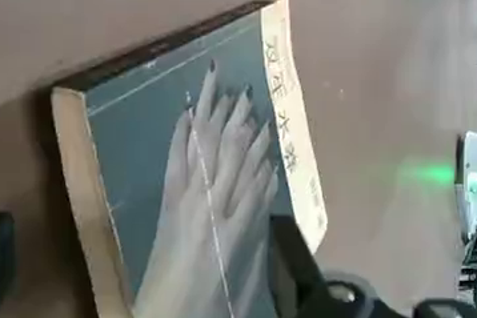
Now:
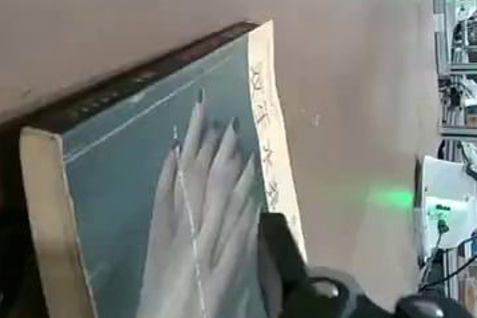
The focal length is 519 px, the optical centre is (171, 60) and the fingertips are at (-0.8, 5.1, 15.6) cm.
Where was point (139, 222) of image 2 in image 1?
[154, 170]
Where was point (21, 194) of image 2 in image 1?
[57, 148]
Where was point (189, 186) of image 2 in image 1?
[203, 145]
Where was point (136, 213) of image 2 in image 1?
[152, 162]
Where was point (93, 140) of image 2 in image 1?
[113, 98]
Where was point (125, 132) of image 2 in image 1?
[141, 93]
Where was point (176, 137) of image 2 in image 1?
[189, 100]
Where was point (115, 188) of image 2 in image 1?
[132, 139]
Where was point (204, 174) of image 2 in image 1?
[217, 135]
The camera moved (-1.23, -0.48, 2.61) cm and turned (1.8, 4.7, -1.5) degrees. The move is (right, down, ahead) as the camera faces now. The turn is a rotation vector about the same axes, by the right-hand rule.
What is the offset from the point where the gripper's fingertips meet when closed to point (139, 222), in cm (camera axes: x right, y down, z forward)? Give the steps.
Same point in image 1: (154, 170)
Lens distortion: small
Corrected for the turn = (154, 170) rotated by (-1.8, -4.7, 1.5) degrees = (108, 187)
Shift in y = 187 - 222 = -35 px
Pixels from centre = 187 - 60 = 127 px
Depth = (focal length * move down - pixels from centre * move ahead) / shift = (519 * (-0.48) - 127 * 2.61) / (-35) = (-249.12 - 331.47) / (-35) = -580.59 / (-35) = 16.6 cm
Right of the camera = (x - centre x) * depth / focal length = (139 - 171) * 16.6 / 519 = -1.0 cm
Down from the camera = (y - centre y) * depth / focal length = (222 - 60) * 16.6 / 519 = 5.2 cm
From the fingertips = (right, down, depth) - fingertips = (-1.0, 5.2, 16.6) - (-0.8, 5.1, 15.6) = (-0.2, 0.1, 1.0) cm
Between the fingers? maybe
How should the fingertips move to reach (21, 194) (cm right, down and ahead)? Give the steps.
Same point in image 1: (57, 148)
Lens distortion: small
Corrected for the turn = (57, 148) rotated by (-1.8, -4.7, 1.5) degrees = (8, 163)
Shift in y = 163 - 194 = -31 px
Pixels from centre = 163 - 60 = 103 px
Depth = (focal length * move down - pixels from centre * move ahead) / shift = (519 * (-0.48) - 103 * 2.61) / (-31) = (-249.12 - 268.83) / (-31) = -517.95 / (-31) = 16.7 cm
Right of the camera = (x - centre x) * depth / focal length = (21 - 171) * 16.7 / 519 = -4.8 cm
Down from the camera = (y - centre y) * depth / focal length = (194 - 60) * 16.7 / 519 = 4.3 cm
From the fingertips = (right, down, depth) - fingertips = (-4.8, 4.3, 16.7) - (-0.8, 5.1, 15.6) = (-4.0, -0.8, 1.1) cm
Between the fingers? maybe
